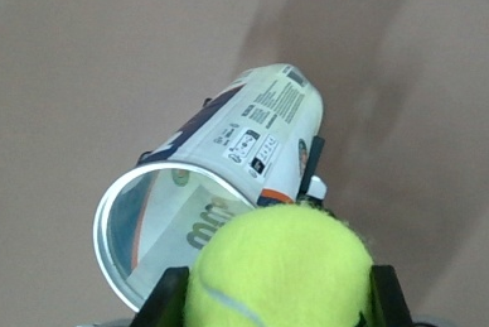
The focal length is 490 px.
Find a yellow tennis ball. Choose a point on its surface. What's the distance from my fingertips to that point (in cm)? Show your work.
Where the fingertips would meet: at (279, 287), depth ~ 16.4 cm
Yellow tennis ball: at (276, 315), depth ~ 12.8 cm
Forward = object depth - fingertip depth = 12.8 - 16.4 = -3.6 cm
Right of the fingertips ~ 0.2 cm
Down from the fingertips ~ -0.6 cm
Distance = sqrt(forward**2 + right**2 + down**2) = sqrt((-3.6)**2 + 0.2**2 + (-0.6)**2) = 3.7 cm
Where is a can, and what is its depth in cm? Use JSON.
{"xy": [235, 160], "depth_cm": 19.0}
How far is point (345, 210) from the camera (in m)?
0.48
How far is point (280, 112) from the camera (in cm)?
24.6
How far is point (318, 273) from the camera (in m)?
0.14
